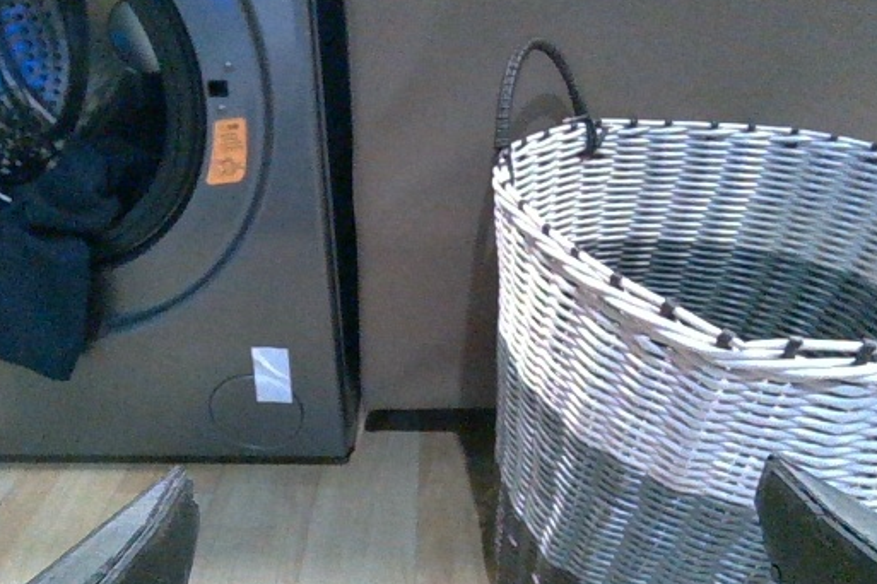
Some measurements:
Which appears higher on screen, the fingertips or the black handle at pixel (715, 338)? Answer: the black handle at pixel (715, 338)
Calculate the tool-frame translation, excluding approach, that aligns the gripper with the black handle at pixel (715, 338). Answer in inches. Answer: right 6.1; down 4.6
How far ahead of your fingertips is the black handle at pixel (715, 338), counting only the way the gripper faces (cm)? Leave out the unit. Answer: 23.4
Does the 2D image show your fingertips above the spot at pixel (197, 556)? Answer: yes
